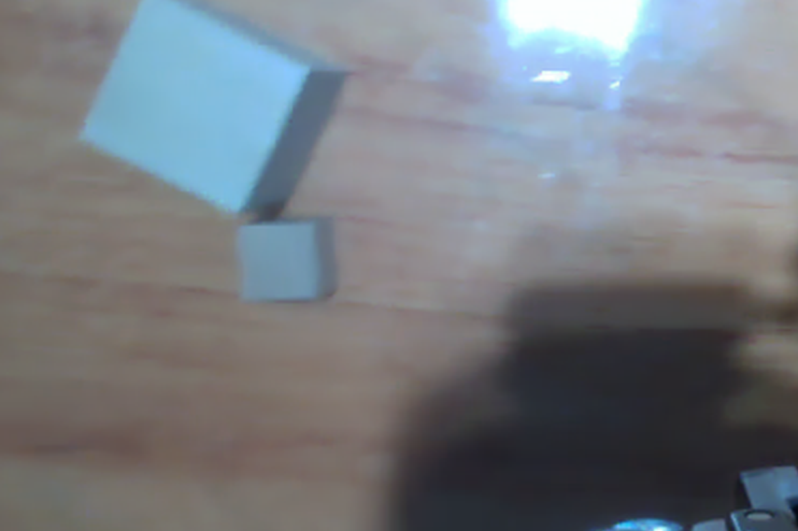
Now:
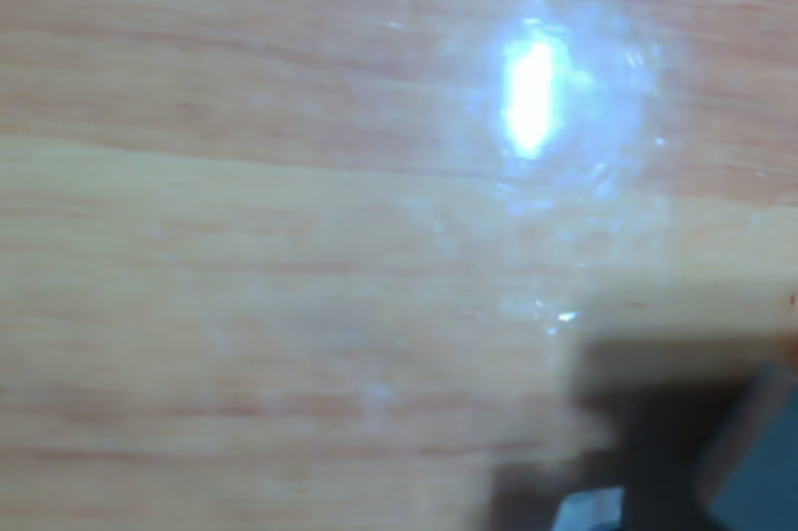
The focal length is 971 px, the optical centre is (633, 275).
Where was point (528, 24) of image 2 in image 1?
out of view
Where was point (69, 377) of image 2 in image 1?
[455, 63]
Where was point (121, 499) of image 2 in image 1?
[485, 166]
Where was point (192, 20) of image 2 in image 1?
out of view
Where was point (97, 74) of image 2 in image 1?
out of view
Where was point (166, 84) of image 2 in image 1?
out of view
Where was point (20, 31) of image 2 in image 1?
out of view
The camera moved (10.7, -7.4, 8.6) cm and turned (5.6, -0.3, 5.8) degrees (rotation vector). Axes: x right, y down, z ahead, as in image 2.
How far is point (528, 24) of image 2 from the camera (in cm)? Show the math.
In image 1: out of view, so can't triangulate
Depth ≈ 32.6 cm
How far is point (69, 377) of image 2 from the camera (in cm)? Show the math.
In image 1: (455, 63)
Lens distortion: small
Corrected for the turn = (455, 63) rotated by (-5.6, 0.3, -5.8) degrees = (448, 179)
Shift in x = 448 − 69 = 379 px
Pixels from centre = 448 − 633 = -185 px
Depth = (focal length × move right − pixels from centre × move ahead) ÷ shift = (971 × 10.7 − (-185) × 8.6) ÷ 379 = (10389.7 − (-1591)) ÷ 379 = 11980.7 ÷ 379 = 31.6 cm
